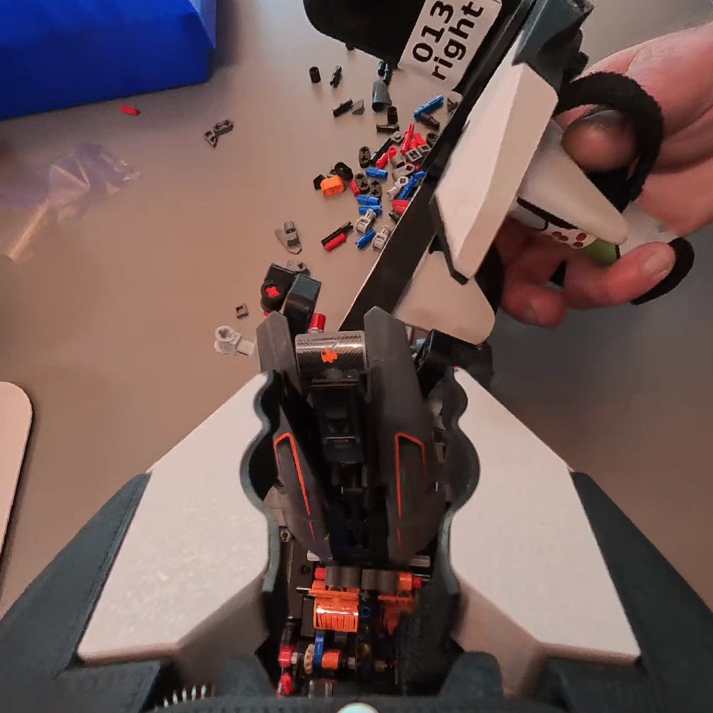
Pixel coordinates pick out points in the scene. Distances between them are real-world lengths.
The spot at (x=643, y=137) to the spot at (x=523, y=403), how far?

14 centimeters

How far are the spot at (x=298, y=482) and the spot at (x=58, y=187) from each other?

35 centimeters

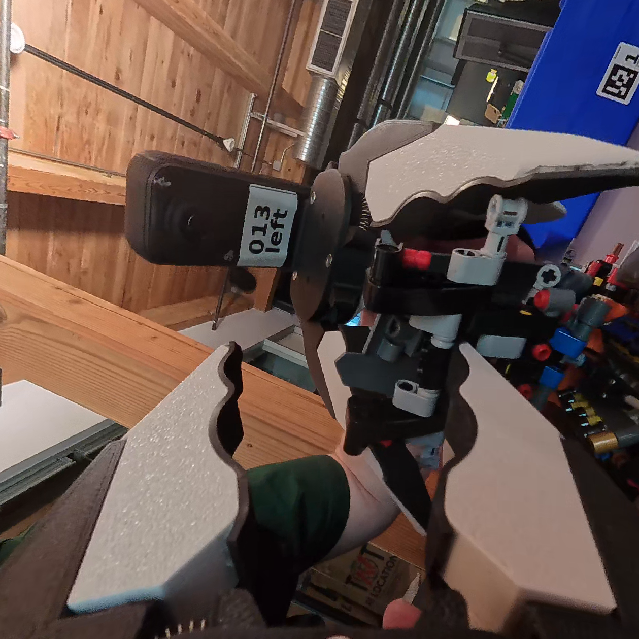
The spot at (x=441, y=222) to the spot at (x=447, y=168), how far?

3 centimeters

How far are the spot at (x=42, y=12) and the spot at (x=79, y=3) from each other?

27 centimeters

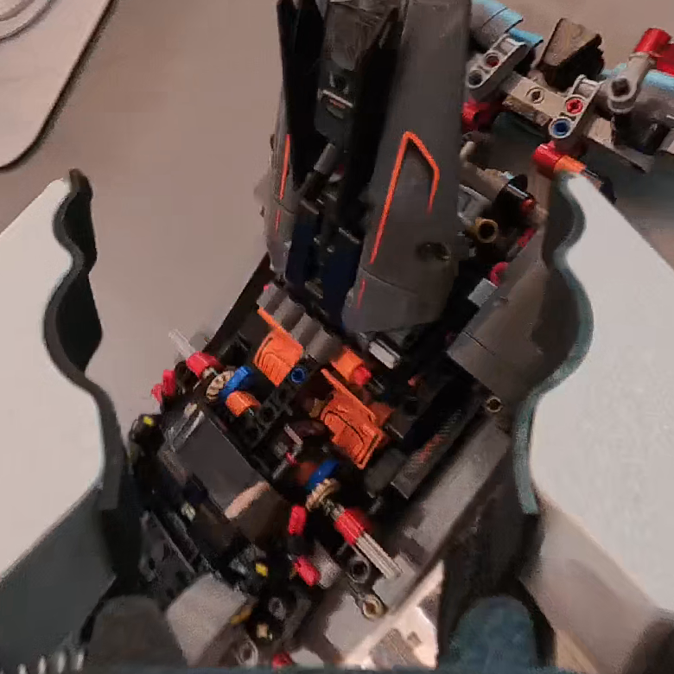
The spot at (x=3, y=33) to the spot at (x=166, y=542), how far?

32 centimeters

How far are the spot at (x=29, y=19) and the spot at (x=418, y=500) from each other?

34 centimeters

